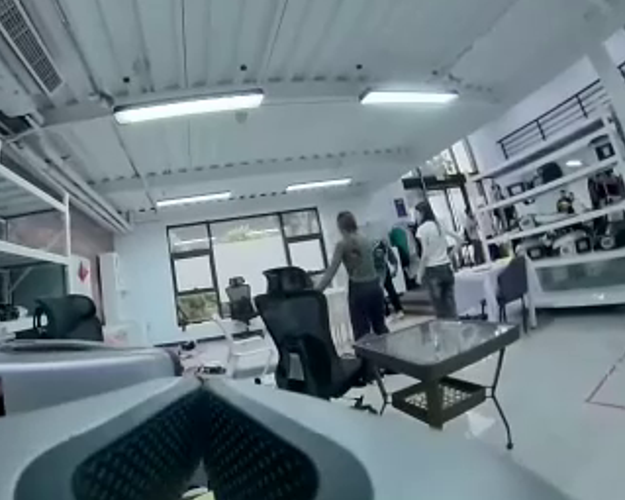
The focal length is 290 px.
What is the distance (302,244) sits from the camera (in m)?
4.784

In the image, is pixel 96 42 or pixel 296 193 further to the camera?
pixel 296 193

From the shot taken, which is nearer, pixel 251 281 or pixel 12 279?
pixel 12 279

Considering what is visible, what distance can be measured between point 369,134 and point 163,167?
9.139 feet

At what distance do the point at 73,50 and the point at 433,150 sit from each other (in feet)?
15.707

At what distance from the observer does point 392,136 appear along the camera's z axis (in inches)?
165.48

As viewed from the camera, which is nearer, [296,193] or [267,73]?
[267,73]

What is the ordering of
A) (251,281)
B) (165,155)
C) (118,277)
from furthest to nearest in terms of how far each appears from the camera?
(251,281) > (118,277) > (165,155)

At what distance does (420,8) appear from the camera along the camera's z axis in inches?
75.05

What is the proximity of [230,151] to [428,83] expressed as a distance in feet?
7.924

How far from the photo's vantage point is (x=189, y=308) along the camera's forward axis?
14.117ft

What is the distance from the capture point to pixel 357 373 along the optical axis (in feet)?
5.321

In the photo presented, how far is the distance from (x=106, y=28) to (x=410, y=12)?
2.181 metres

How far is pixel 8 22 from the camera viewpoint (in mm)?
647

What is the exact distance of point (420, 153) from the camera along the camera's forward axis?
15.665 feet

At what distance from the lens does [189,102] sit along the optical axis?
1.773 m

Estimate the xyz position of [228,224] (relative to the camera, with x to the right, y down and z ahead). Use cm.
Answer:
(-131.2, -40.0, 452.8)

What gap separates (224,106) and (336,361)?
6.032 ft

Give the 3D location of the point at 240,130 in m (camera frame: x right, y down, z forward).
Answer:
(-0.739, -1.312, 2.999)

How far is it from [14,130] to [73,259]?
1112 mm

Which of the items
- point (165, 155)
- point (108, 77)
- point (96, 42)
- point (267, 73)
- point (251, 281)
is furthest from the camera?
point (251, 281)

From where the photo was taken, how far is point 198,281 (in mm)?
4386

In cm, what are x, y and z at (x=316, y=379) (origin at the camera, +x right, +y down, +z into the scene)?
(4.4, 66.9, 152.6)
